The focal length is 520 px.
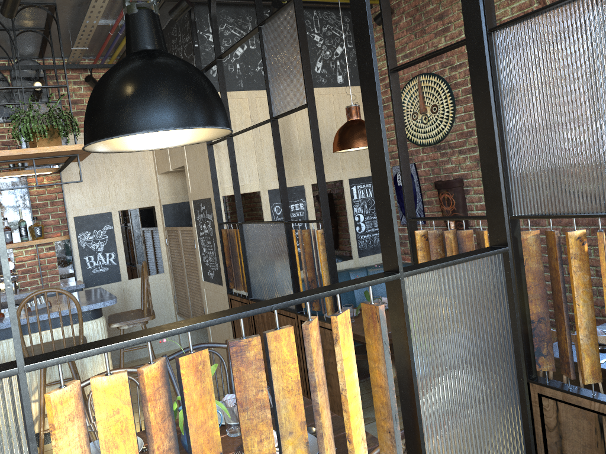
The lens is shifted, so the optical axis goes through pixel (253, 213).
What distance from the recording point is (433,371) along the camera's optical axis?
1135 millimetres

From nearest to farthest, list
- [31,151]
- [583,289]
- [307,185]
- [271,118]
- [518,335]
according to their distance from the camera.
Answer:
1. [518,335]
2. [583,289]
3. [271,118]
4. [31,151]
5. [307,185]

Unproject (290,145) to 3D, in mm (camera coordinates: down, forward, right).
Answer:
(-614, 4711, 331)

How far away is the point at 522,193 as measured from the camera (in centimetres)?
182

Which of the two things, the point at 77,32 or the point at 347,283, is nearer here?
the point at 347,283

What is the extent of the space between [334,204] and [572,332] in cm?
215

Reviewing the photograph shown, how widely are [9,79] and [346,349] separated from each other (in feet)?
17.2

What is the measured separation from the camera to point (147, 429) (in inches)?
33.8

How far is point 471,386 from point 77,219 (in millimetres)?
4938

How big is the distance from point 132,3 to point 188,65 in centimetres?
31

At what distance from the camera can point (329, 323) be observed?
3027 millimetres

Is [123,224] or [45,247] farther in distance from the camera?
[123,224]

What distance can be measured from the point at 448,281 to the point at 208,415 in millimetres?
603

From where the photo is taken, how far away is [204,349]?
92 centimetres

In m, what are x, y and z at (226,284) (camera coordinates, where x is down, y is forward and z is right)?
(0.59, 4.39, -0.22)

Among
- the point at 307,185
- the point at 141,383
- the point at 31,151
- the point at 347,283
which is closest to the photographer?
the point at 141,383

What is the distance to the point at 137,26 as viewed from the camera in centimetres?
178

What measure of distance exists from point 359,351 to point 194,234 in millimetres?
1841

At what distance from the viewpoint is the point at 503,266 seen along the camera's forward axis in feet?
4.06

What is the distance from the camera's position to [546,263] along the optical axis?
369cm

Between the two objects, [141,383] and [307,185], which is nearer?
[141,383]

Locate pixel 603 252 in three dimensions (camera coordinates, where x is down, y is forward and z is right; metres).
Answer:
(0.12, 1.58, 1.06)

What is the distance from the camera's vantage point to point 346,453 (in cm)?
175
